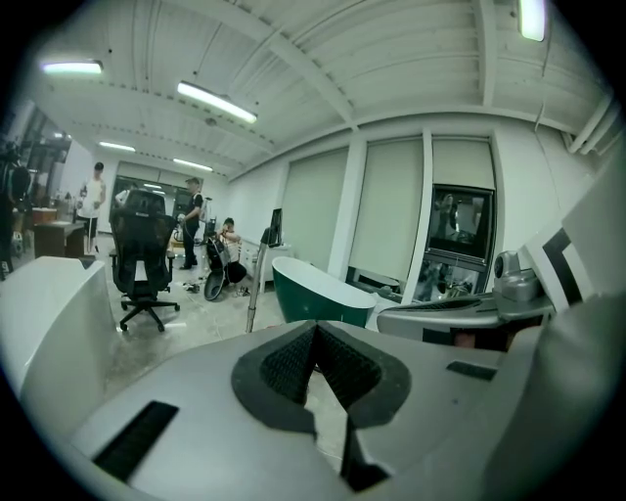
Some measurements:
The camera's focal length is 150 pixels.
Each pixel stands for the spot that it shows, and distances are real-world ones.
> Distance from pixel x=290, y=317 to pixel x=303, y=154?
9.3 ft
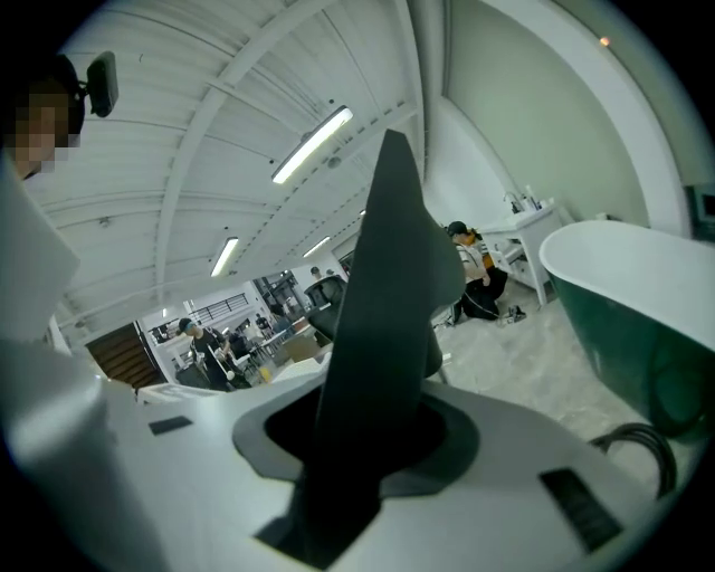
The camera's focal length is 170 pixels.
> Distance from pixel x=298, y=257 to pixel x=284, y=295?
4.1 ft
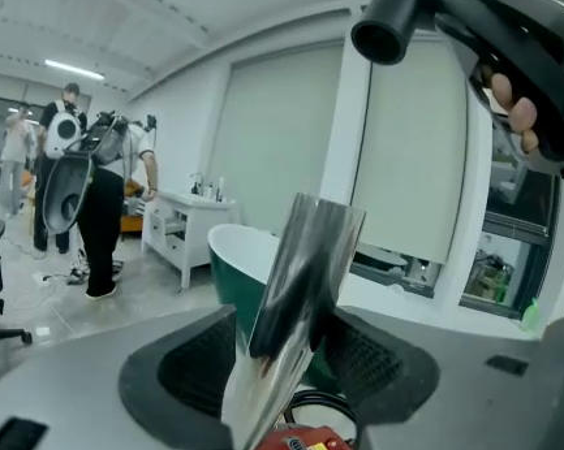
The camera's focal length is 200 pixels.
> Distance from pixel x=216, y=152 to pixel x=205, y=293?
5.4 ft
